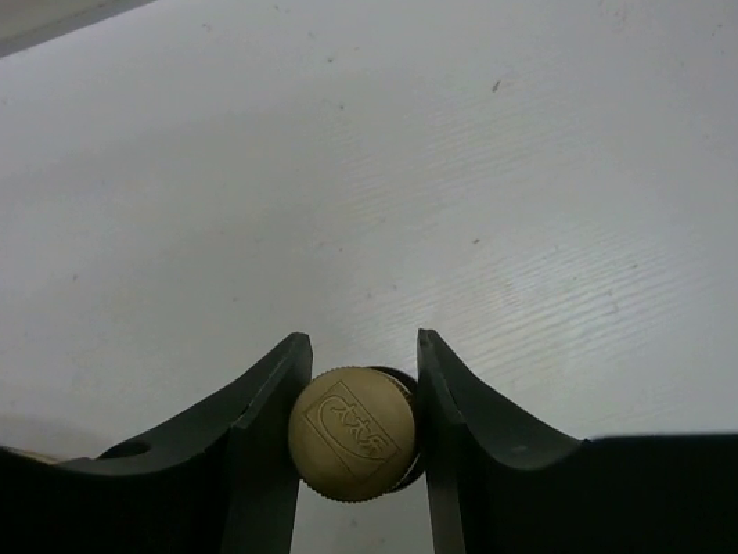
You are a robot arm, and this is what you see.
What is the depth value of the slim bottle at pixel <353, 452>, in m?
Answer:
0.103 metres, roughly.
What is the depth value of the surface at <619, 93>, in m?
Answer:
0.289 metres, roughly.
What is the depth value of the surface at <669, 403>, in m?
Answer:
0.246 metres, roughly.
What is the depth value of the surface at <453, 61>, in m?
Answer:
0.306 metres, roughly.
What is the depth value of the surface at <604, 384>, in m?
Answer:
0.252 metres, roughly.
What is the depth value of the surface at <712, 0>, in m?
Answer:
0.297 metres, roughly.
